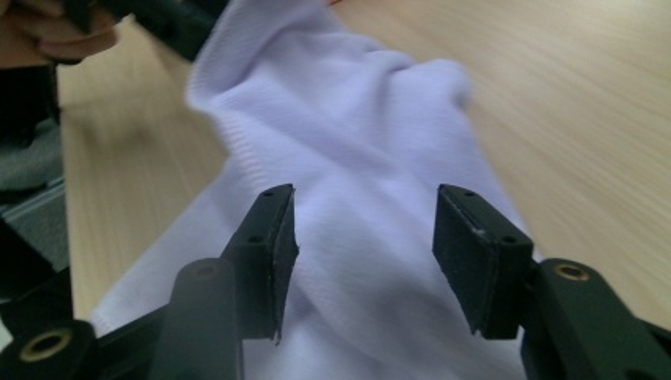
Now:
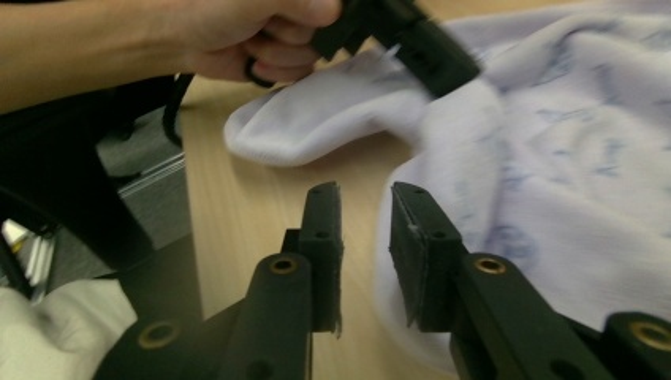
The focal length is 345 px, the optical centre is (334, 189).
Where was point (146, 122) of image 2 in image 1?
[49, 127]
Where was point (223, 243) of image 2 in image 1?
[102, 262]
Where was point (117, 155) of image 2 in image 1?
[16, 165]
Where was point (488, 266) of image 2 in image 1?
on the gripper
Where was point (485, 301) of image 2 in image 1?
on the gripper
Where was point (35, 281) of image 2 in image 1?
out of view
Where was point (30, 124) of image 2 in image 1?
out of view
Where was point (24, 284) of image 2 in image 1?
out of view
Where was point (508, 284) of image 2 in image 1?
on the gripper
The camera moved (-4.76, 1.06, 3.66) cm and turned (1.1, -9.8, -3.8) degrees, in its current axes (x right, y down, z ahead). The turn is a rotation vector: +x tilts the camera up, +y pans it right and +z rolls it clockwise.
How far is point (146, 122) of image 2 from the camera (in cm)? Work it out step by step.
Match in image 1: (49, 127)
Lens distortion: small
Corrected for the turn = (49, 127) rotated by (-1.1, 9.8, 3.8) degrees = (141, 126)
Shift in x = 141 - 146 = -5 px, too small to triangulate
Depth ~ 169.1 cm
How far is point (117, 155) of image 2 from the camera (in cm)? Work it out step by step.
Match in image 1: (16, 165)
Lens distortion: small
Corrected for the turn = (16, 165) rotated by (-1.1, 9.8, 3.8) degrees = (113, 158)
Shift in x = 113 - 117 = -4 px, too small to triangulate
Depth ~ 158.0 cm
